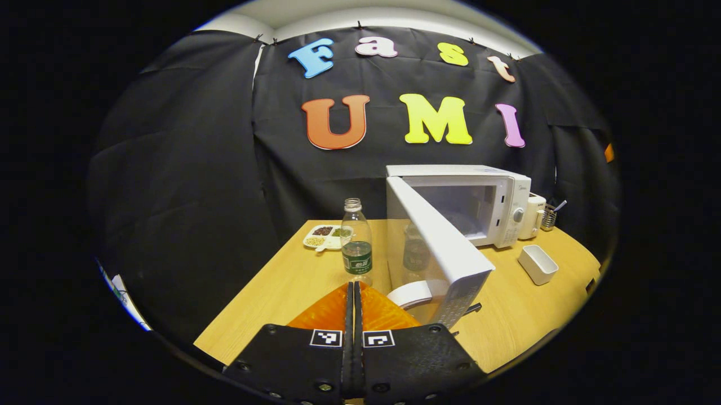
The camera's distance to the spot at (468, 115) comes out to 63.8 centimetres.
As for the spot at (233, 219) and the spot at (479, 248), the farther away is the spot at (233, 219).
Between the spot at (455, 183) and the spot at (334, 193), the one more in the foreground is the spot at (455, 183).
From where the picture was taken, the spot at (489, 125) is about 63.2 centimetres away.
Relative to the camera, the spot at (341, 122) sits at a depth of 69.4 centimetres.
